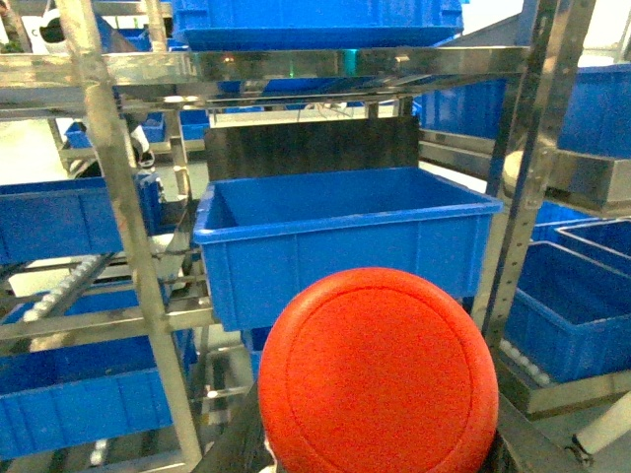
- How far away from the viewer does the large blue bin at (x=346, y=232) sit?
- 56.8 cm.
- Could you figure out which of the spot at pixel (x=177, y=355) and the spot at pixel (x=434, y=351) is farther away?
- The spot at pixel (x=177, y=355).
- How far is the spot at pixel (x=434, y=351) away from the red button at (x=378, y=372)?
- 1.0 cm.
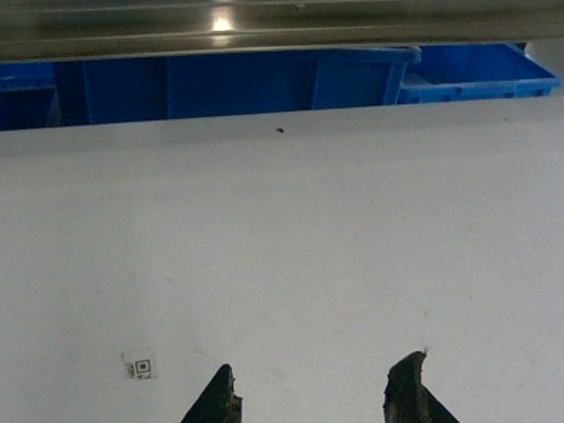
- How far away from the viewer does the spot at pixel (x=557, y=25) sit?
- 45.1 cm.
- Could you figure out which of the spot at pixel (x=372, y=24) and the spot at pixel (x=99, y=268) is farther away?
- The spot at pixel (x=372, y=24).
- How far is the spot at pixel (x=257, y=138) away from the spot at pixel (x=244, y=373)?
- 21.0 cm.
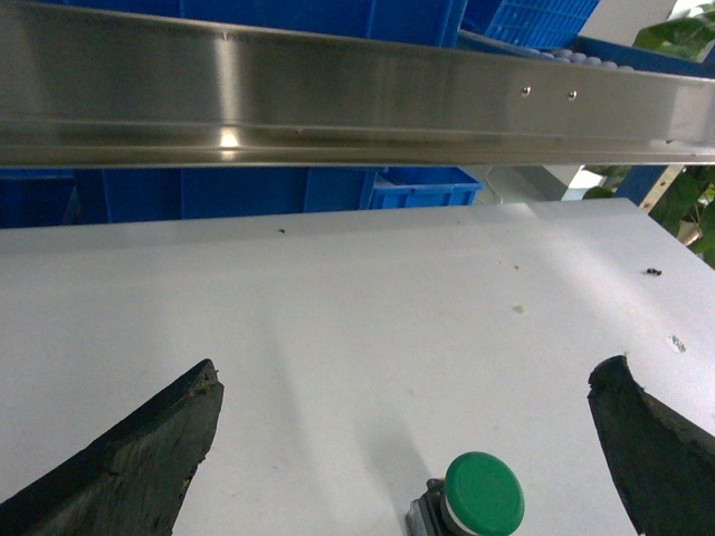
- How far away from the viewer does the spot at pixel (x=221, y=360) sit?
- 30.8 cm.
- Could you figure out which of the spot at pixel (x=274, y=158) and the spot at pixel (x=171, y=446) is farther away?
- The spot at pixel (x=274, y=158).
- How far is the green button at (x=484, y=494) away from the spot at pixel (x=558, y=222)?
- 42.4 cm.
